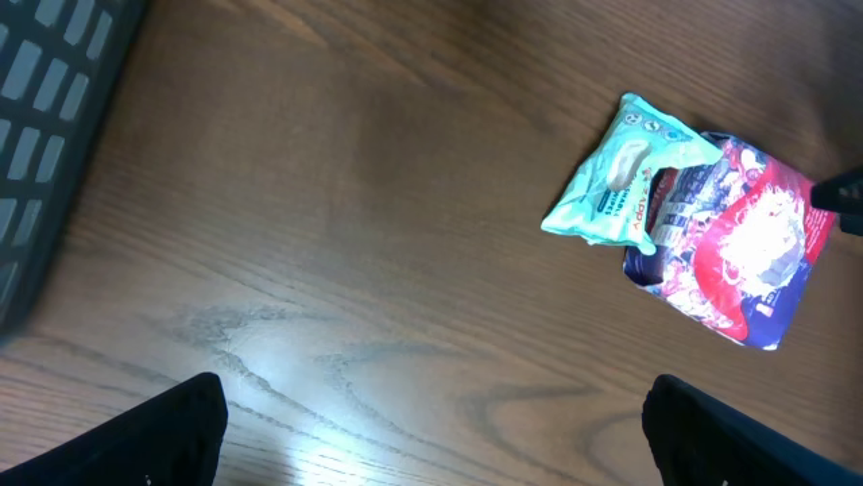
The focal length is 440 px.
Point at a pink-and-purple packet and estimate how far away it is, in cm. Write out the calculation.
Position in the image: (738, 228)
Edges: (692, 316), (771, 157)
Span in the image = √((771 − 692)² + (316 − 157)²) = 178 px
Physical span ≈ 13.0 cm
Depth = focal length × physical span ÷ span in the image = 440 × 13.0 ÷ 178 = 32.1 cm
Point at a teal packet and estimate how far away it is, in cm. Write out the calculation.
Position in the image: (649, 143)
Edges: (597, 243), (676, 119)
Span in the image = √((676 − 597)² + (243 − 119)²) = 147 px
Physical span ≈ 10.6 cm
Depth = focal length × physical span ÷ span in the image = 440 × 10.6 ÷ 147 = 31.7 cm
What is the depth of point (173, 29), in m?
0.292
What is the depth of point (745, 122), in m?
0.377
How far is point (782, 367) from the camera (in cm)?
39.0
